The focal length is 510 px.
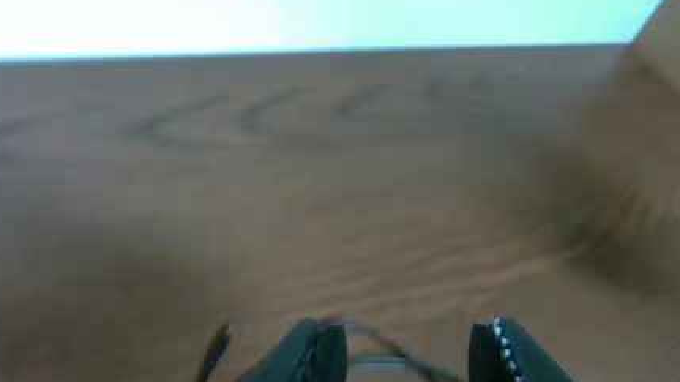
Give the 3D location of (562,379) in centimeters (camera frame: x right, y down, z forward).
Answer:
(3.1, 2.6, 6.9)

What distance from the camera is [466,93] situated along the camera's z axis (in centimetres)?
64.7

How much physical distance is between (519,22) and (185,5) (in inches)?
19.11

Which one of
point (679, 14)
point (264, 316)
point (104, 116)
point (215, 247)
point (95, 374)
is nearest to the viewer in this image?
point (95, 374)

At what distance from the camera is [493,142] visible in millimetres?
598

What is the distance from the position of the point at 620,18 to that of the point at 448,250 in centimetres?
65.8

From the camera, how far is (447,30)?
683 mm

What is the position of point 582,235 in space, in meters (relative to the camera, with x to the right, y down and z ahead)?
(0.267, 0.050, 0.535)

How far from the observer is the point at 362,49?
2.115ft

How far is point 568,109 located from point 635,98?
0.181 metres

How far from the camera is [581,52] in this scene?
83.6cm

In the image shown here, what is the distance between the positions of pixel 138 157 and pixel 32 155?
73 millimetres

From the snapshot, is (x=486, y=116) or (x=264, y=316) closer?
(x=264, y=316)

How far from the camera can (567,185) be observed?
1.916 feet

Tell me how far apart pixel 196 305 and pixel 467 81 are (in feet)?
1.496

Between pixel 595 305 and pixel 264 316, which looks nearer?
pixel 264 316

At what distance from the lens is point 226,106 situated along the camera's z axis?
514mm

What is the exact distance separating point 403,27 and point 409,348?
414 millimetres

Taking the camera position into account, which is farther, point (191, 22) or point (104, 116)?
point (191, 22)

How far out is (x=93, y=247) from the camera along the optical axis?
38.9cm

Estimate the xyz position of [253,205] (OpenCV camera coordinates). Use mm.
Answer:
(-71, 12, 448)

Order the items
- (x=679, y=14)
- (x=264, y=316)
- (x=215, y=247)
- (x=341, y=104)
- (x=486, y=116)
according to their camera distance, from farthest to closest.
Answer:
(x=679, y=14) > (x=486, y=116) > (x=341, y=104) > (x=215, y=247) > (x=264, y=316)

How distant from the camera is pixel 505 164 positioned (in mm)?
576
